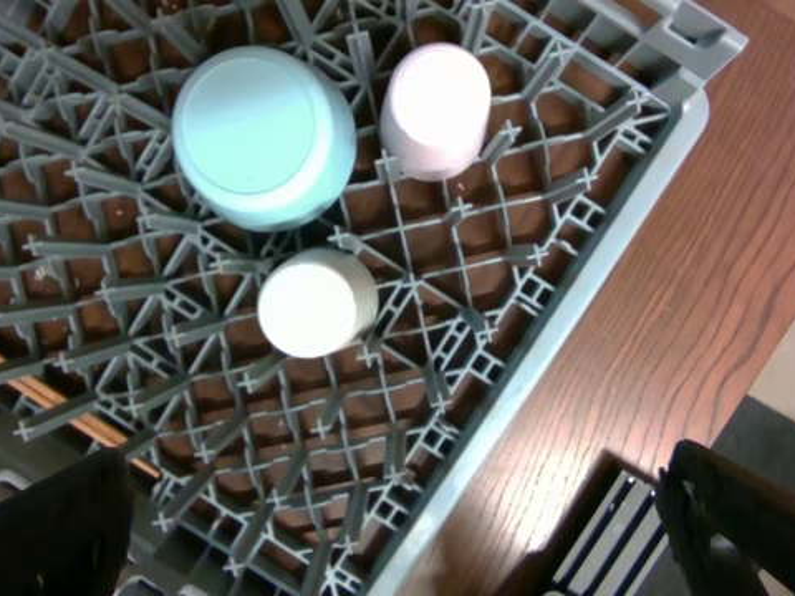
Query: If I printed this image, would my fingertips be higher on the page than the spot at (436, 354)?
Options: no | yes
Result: no
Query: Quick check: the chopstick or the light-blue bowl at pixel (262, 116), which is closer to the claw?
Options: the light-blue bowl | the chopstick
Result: the light-blue bowl
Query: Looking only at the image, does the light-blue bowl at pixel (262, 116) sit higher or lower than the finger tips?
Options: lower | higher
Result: higher
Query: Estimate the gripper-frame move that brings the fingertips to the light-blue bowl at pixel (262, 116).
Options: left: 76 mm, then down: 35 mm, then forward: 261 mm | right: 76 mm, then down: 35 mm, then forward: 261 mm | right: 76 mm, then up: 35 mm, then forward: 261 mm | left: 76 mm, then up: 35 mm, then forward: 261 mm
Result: left: 76 mm, then up: 35 mm, then forward: 261 mm
